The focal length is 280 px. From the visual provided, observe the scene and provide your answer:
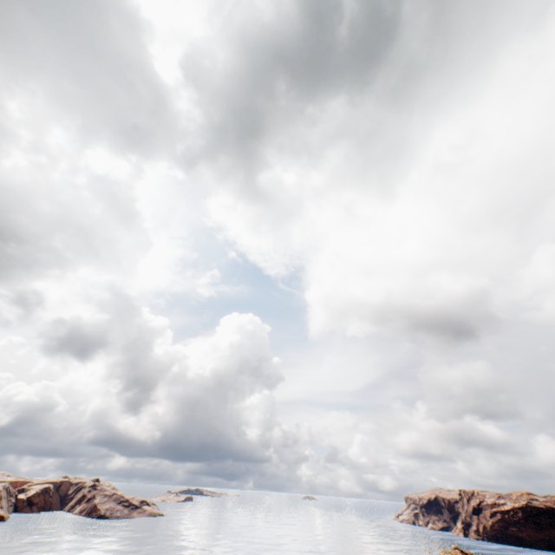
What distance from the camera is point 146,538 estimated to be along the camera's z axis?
72500mm

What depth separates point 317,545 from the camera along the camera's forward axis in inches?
3068

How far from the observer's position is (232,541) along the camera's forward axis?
75000 millimetres

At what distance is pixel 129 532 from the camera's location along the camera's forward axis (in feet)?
256

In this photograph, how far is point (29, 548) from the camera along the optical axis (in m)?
56.8

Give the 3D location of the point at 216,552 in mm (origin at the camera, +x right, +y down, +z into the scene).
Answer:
(-13900, 62601, 63094)

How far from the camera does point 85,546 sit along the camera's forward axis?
61.0 metres

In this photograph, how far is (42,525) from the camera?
79625 millimetres

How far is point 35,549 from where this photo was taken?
185 ft

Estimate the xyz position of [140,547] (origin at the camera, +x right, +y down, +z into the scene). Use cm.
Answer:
(-3104, 6139, 6306)

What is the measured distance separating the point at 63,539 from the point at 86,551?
15.0m

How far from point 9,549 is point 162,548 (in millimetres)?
29549

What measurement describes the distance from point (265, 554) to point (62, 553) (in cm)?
4193

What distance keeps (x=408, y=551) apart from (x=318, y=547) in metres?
25.6

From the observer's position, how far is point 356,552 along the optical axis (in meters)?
71.9

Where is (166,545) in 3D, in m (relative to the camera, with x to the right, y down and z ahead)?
(-26.78, 64.29, 66.69)
